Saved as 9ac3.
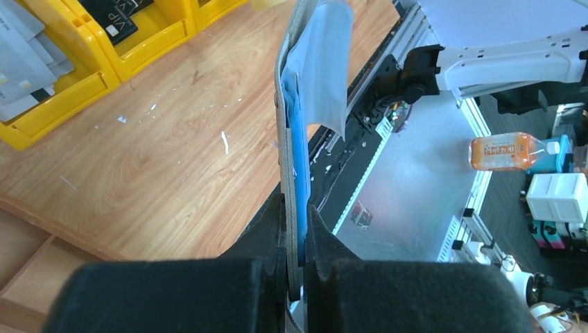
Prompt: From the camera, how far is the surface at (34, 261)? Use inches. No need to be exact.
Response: 12 in

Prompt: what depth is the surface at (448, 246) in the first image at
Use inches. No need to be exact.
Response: 32 in

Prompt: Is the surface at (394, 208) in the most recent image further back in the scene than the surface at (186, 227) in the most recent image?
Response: yes

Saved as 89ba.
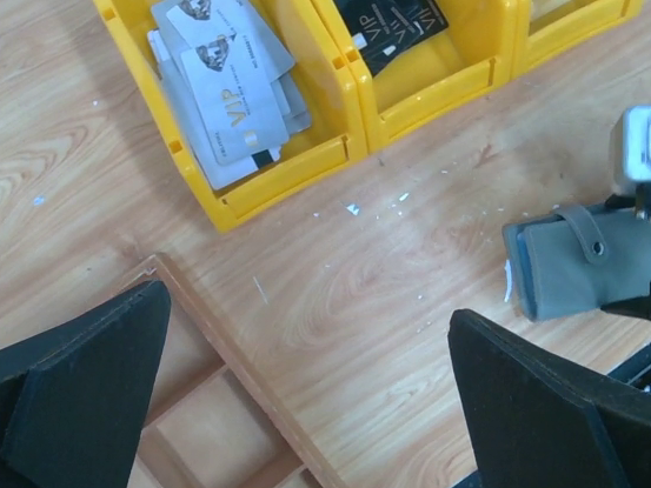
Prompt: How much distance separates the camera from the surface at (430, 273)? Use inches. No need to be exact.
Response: 16 in

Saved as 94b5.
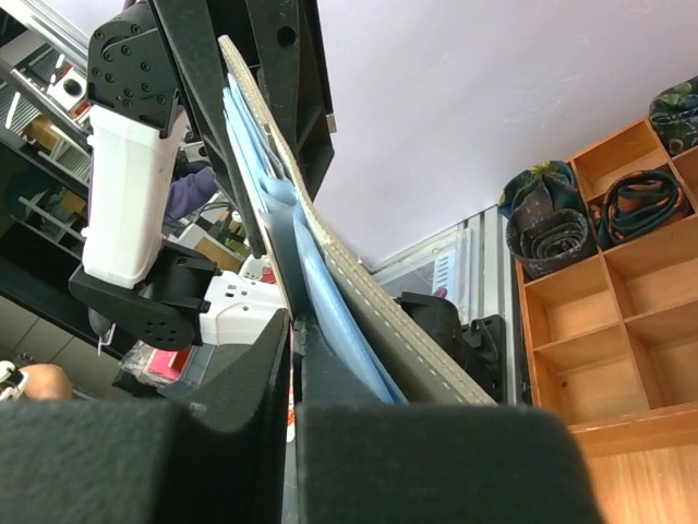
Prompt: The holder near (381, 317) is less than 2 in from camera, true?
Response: no

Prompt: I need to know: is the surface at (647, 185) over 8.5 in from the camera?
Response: yes

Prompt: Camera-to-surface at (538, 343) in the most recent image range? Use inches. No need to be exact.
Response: 19 in

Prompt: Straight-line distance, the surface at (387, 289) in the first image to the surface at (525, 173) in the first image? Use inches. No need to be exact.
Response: 178 in

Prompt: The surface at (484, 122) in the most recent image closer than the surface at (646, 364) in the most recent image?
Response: no

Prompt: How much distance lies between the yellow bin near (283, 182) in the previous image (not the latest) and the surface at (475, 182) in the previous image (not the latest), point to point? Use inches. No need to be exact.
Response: 6 in

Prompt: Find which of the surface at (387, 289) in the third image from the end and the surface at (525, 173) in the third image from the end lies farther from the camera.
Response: the surface at (525, 173) in the third image from the end

